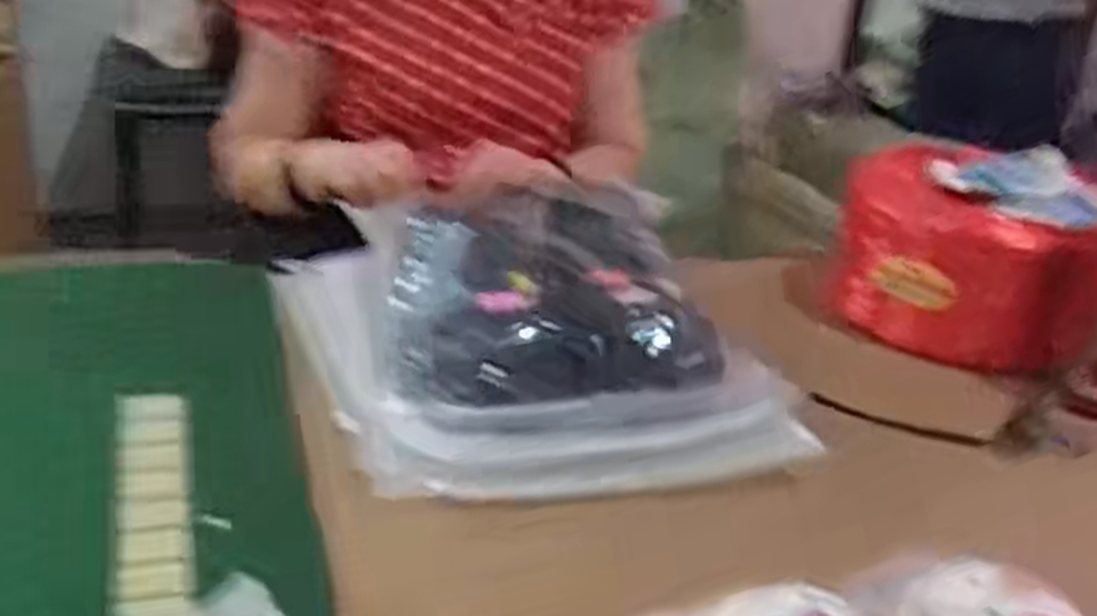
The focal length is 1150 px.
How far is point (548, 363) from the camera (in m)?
0.85
